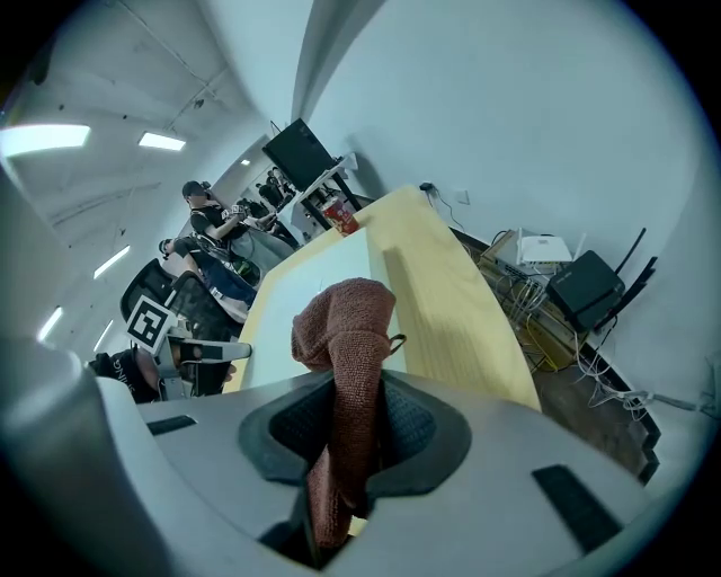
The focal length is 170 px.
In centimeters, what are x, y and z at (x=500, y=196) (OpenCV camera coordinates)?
(61.4, -38.2, 56.4)

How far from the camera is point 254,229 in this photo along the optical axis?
1501 mm

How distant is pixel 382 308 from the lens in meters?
0.11

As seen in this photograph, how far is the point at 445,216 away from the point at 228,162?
4.80m

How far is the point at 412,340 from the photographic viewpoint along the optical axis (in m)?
0.18

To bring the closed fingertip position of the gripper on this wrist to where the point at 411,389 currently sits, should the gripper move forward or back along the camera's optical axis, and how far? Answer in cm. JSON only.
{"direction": "back", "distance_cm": 3.2}

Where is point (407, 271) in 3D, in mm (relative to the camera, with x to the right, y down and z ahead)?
(69, -20, 239)

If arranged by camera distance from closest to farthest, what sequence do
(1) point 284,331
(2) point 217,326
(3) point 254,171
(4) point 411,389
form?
(4) point 411,389 → (1) point 284,331 → (2) point 217,326 → (3) point 254,171

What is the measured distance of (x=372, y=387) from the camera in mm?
82

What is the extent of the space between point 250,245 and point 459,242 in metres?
1.76

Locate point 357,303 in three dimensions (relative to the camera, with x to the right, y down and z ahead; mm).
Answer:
(-1, 12, 109)

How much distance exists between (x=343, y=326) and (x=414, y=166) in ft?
3.92

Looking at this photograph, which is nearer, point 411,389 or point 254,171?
point 411,389

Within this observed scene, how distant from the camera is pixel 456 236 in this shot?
1.04 m

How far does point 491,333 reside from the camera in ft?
0.44

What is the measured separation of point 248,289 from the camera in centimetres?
249.6

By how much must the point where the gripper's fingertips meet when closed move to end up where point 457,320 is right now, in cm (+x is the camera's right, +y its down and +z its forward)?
(10.9, -1.6, 5.4)

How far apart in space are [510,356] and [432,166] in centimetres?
104.3

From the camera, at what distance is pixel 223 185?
3.22 metres

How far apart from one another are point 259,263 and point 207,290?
910mm

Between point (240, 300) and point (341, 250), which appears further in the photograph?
point (240, 300)

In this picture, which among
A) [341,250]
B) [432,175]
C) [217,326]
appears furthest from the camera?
[432,175]

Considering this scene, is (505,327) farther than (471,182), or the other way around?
(471,182)

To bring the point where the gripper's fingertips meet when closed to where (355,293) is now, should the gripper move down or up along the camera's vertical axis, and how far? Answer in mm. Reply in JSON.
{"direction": "up", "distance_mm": 47}

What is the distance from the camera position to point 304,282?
26.9cm

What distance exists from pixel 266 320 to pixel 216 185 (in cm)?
508.8

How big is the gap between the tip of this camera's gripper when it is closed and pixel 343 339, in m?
0.03
